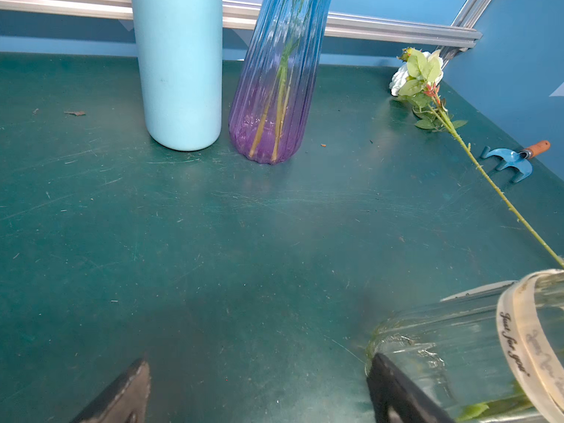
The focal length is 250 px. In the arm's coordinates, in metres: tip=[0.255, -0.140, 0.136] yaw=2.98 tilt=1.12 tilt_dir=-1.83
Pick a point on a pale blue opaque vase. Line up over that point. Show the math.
Pale blue opaque vase: at (175, 4)
Going straight down, the gripper lands at: (227, 385)
Gap right in the image ≈ -0.075 m
Gap up in the image ≈ 0.238 m
Image right, in the arm's axes = (cos(yaw), sin(yaw)) = (cos(2.98), sin(2.98)) = (-0.987, 0.161)
Image up, in the arm's axes = (-sin(yaw), cos(yaw)) = (-0.161, -0.987)
Move = gap right * image right + gap up * image up = -0.075 * (-0.987, 0.161) + 0.238 * (-0.161, -0.987) = (0.036, -0.247) m
New position = tip + move = (0.255, -0.140) + (0.036, -0.247) = (0.291, -0.387) m
Length of the move = sqrt(0.036^2 + (-0.247)^2) = 0.250 m
Lined up already (within 0.02 m)? 0.250 >= 0.02, so no
